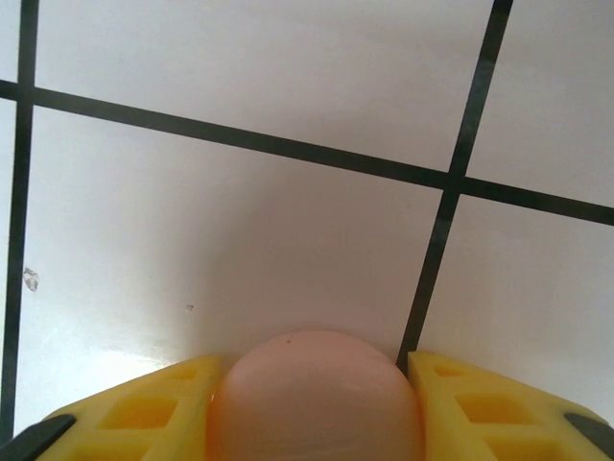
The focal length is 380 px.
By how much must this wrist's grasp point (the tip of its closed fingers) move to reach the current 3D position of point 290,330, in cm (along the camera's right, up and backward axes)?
(-0.6, 1.1, -0.1)

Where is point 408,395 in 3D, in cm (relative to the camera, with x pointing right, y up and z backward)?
(2.2, -3.4, -8.1)

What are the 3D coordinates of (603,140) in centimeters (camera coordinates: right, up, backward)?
(6.6, 2.1, -8.3)

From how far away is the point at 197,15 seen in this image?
8.1 centimetres

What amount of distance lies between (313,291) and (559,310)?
6.0 cm

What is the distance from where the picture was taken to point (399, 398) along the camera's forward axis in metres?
0.078

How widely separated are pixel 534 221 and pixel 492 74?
3.4cm

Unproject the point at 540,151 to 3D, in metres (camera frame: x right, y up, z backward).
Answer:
(0.052, 0.019, -0.084)

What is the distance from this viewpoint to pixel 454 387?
7.2 cm

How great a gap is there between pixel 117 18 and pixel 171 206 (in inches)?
1.66

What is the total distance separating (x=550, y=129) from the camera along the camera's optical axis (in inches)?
3.26

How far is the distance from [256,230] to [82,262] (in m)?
0.044

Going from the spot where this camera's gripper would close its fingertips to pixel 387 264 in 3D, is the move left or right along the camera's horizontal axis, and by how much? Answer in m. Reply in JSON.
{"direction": "right", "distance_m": 0.017}

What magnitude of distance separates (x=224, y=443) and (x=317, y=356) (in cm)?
2.6

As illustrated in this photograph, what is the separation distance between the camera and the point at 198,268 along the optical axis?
0.092 metres

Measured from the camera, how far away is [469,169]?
85 millimetres

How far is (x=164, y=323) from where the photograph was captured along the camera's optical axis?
0.095 metres

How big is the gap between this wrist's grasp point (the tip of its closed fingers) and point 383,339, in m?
0.019

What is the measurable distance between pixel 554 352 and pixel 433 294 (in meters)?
0.034

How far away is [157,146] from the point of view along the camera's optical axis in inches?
3.41

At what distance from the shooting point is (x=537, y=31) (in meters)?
0.079
